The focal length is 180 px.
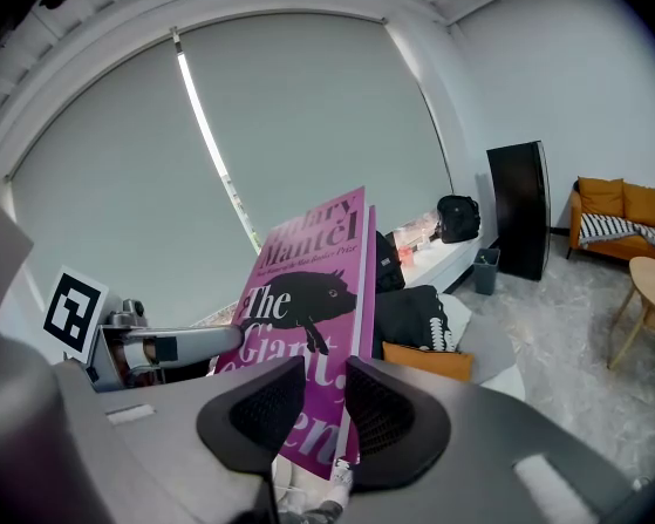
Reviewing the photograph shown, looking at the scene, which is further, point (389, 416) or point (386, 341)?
point (386, 341)

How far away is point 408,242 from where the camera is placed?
4.539 feet

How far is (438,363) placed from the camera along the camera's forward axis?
1.853 feet

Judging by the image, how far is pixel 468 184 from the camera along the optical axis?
50.61 inches

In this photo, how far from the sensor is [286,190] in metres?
0.895

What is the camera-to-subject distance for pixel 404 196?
3.980 feet

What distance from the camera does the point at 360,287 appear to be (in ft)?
0.406

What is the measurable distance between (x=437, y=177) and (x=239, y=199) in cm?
155.4

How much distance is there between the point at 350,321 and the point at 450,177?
1908 millimetres

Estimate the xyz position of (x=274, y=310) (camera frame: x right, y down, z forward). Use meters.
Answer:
(-0.045, 0.041, 0.146)

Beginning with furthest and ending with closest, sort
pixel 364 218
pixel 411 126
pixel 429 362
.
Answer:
pixel 411 126
pixel 429 362
pixel 364 218

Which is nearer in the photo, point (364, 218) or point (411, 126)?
point (364, 218)

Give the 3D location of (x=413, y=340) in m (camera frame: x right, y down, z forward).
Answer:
(0.376, 0.342, 0.694)

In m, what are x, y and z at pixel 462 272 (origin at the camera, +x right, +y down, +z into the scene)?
(1.173, 0.085, 1.333)

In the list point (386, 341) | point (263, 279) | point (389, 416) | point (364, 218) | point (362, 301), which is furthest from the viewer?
point (386, 341)

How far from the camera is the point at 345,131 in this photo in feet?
3.093

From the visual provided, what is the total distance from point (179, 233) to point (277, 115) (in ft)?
2.627

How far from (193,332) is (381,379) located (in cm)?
14.2

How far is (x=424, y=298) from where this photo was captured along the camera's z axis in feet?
2.447

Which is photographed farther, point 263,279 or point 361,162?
point 361,162

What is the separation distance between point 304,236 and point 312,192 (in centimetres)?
85.7

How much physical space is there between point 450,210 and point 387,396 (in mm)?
1637

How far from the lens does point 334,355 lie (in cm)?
10.8
